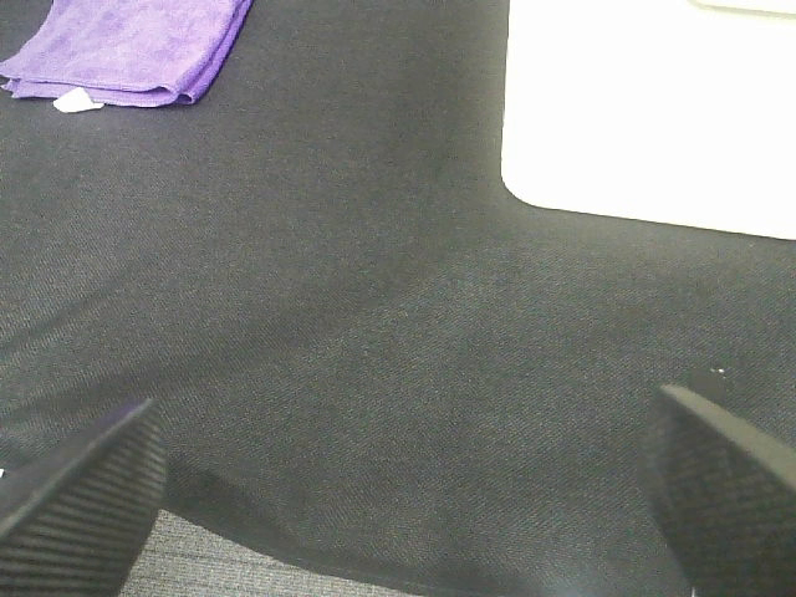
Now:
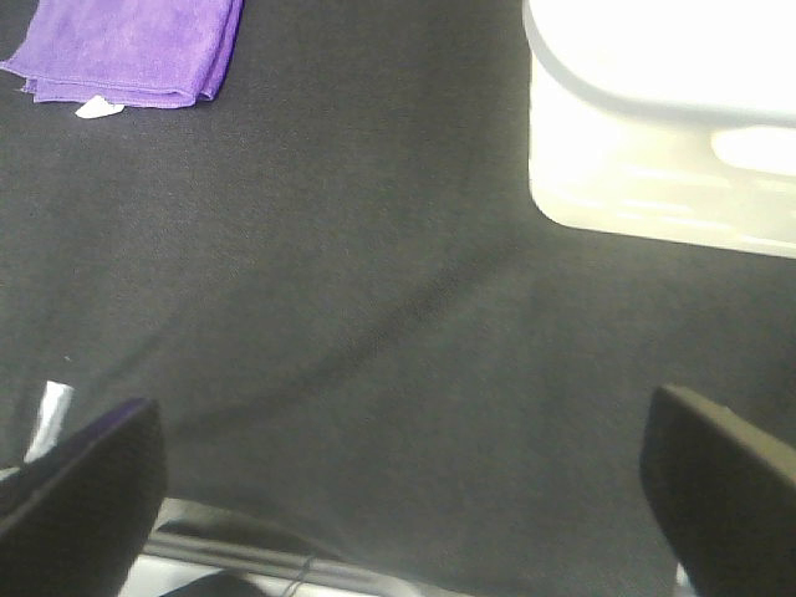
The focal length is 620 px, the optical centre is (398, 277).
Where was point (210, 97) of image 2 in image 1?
[192, 100]
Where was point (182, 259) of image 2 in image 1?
[135, 227]
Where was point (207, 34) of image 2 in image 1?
[198, 51]
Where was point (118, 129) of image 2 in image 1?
[92, 123]
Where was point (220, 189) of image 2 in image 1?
[188, 171]
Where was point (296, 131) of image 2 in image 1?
[273, 129]
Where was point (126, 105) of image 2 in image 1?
[106, 103]
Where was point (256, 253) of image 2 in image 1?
[217, 224]
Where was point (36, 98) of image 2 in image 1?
[15, 95]
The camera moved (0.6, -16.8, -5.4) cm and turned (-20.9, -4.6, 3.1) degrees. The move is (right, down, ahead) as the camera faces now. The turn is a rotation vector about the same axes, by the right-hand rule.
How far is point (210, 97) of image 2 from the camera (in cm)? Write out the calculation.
Same point in image 1: (192, 100)
Lens distortion: small
Without the rotation = (192, 100) rotated by (20.9, 4.6, -3.1) degrees = (195, -164)
Parallax in y = -164 − 97 = -261 px
Pixels from centre = -164 − 277 = -441 px
Depth = (focal length × move down − pixels from centre × move ahead) ÷ parallax = (620 × (-16.8) − (-441) × (-5.4)) ÷ (-261) = (-10416 − 2381.4) ÷ (-261) = -12797.4 ÷ (-261) = 49.0 cm
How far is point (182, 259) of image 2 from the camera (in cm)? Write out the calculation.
Same point in image 1: (135, 227)
Lens distortion: small
Without the rotation = (135, 227) rotated by (20.9, 4.6, -3.1) degrees = (161, 2)
Parallax in y = 2 − 259 = -257 px
Pixels from centre = 2 − 277 = -275 px
Depth = (focal length × move down − pixels from centre × move ahead) ÷ parallax = (620 × (-16.8) − (-275) × (-5.4)) ÷ (-257) = (-10416 − 1485) ÷ (-257) = -11901 ÷ (-257) = 46.3 cm
